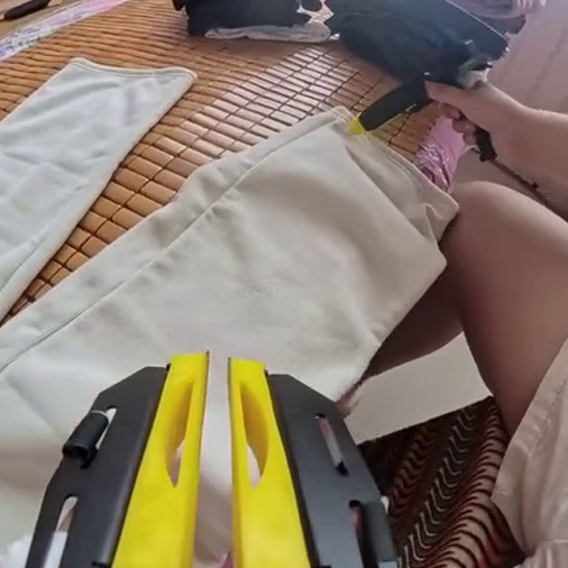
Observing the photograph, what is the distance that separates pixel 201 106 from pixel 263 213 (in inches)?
9.31

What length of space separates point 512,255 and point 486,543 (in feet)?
0.880

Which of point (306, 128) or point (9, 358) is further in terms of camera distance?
point (306, 128)

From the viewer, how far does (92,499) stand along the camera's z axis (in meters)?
0.060

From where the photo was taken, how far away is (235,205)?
0.349 metres

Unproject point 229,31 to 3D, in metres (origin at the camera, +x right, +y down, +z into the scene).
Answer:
(-0.082, -0.474, 0.613)

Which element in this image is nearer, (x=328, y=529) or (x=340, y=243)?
(x=328, y=529)

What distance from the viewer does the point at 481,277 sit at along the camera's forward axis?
365mm

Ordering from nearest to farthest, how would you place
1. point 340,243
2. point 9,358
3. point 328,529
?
point 328,529 < point 9,358 < point 340,243

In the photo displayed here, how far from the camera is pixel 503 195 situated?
0.378 meters

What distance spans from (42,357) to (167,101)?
0.382 m

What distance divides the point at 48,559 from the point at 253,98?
1.818ft

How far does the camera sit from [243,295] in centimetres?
30.5

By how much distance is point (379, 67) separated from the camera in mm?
614

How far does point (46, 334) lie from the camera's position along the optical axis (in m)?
0.259

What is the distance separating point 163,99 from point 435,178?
14.51 inches

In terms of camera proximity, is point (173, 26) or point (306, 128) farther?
point (173, 26)

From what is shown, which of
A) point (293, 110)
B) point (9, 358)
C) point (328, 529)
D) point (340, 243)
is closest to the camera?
point (328, 529)

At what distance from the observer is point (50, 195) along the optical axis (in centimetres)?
35.7

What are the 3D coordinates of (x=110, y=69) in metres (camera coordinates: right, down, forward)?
(-0.265, -0.366, 0.521)

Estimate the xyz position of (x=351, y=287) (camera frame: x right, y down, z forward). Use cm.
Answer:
(6.1, 0.3, 33.4)

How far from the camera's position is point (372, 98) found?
1.794ft

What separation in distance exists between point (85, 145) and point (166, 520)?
1.537 ft
